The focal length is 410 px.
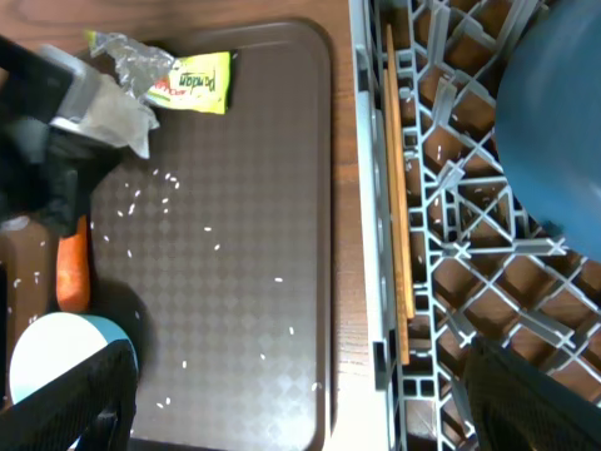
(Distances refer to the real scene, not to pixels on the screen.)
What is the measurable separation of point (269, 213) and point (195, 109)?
0.418ft

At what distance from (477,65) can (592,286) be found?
19.7cm

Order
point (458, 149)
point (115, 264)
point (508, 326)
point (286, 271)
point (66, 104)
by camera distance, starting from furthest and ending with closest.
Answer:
point (115, 264) → point (286, 271) → point (458, 149) → point (508, 326) → point (66, 104)

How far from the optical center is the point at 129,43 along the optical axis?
0.40 metres

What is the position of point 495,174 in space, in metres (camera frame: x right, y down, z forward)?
(0.156, -0.041, 0.322)

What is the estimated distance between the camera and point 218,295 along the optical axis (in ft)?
1.26

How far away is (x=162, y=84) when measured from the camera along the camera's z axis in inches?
15.85

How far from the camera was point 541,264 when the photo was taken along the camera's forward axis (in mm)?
305

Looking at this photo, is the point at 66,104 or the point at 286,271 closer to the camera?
the point at 66,104

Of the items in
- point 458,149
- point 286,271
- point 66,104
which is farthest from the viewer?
point 286,271

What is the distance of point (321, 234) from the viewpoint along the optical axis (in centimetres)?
36.2

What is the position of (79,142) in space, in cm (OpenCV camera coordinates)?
(-17.7, -6.7, 32.5)

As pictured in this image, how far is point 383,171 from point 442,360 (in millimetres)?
159

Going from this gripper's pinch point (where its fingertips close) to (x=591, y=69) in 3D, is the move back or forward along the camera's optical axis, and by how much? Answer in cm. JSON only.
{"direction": "forward", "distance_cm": 12.7}

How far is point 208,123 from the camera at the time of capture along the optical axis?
0.40 meters

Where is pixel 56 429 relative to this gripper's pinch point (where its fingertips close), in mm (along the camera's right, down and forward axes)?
(-38, -3, -33)

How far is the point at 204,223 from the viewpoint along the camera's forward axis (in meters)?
0.39

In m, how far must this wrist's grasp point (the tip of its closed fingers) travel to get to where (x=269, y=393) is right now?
0.30

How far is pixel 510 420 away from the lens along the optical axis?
7.6 cm

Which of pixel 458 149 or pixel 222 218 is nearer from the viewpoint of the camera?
pixel 458 149

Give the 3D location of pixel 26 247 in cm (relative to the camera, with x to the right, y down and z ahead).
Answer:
(-30.2, 2.4, 44.9)

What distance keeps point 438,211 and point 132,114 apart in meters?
0.30

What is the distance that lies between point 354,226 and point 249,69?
0.595 feet

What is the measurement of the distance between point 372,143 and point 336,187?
0.10 metres

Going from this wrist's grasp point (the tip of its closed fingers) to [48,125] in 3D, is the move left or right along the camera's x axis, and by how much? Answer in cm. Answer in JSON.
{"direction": "left", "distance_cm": 18.2}

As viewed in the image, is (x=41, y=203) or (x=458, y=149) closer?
(x=41, y=203)

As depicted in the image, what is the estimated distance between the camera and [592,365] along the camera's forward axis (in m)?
0.30
